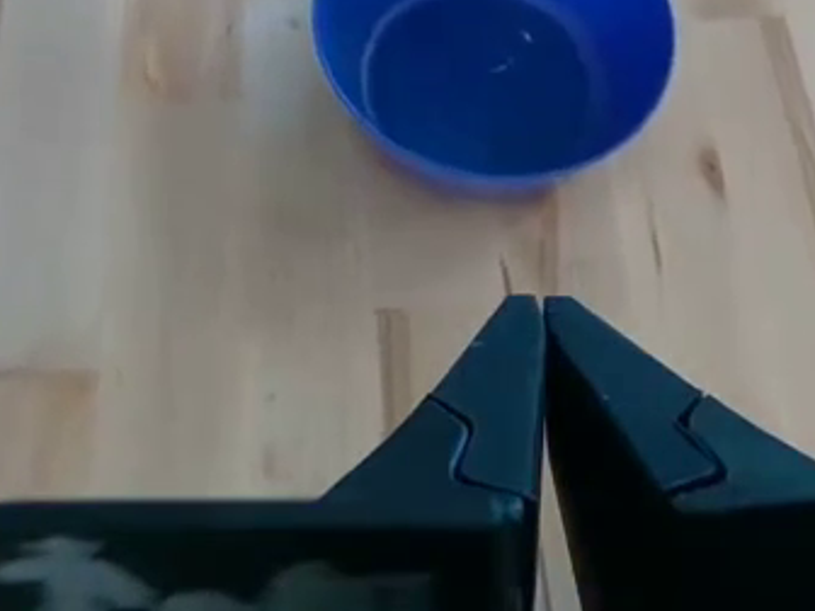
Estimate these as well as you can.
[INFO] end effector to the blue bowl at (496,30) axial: 21.4 cm
